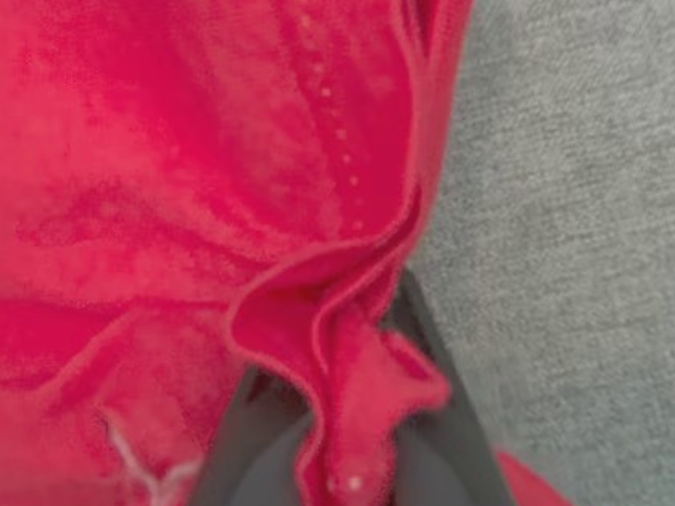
(1) Estimate the camera's range to the spot at (672, 174). Answer in centimetres.
Solution: Maybe 12.1 cm.
(2) What depth would a depth sensor at the camera report for the spot at (39, 290), in centimetres?
Solution: 11.3 cm, roughly.
(3) how far the spot at (438, 294) from the spot at (632, 44)
Answer in centimetres.
Solution: That's roughly 4.9 cm.
(4) Measure how far the spot at (99, 189) and the spot at (39, 290) are from each other. Answer in centimetres.
Solution: It's about 1.8 cm.
(5) Depth reading at the spot at (99, 189), in centimetres?
Solution: Maybe 10.9 cm.
(6) What distance separates the spot at (458, 308) from the spot at (654, 477), in centimetres?
Solution: My estimate is 3.9 cm.
(7) I'm checking: the spot at (632, 44) further than 5.3 cm from the camera? Write 1 for yes and 0 for no.
Solution: 1
(8) What's the z-distance of the spot at (654, 477) from the camera, in centimetres?
Solution: 12.2 cm or so.
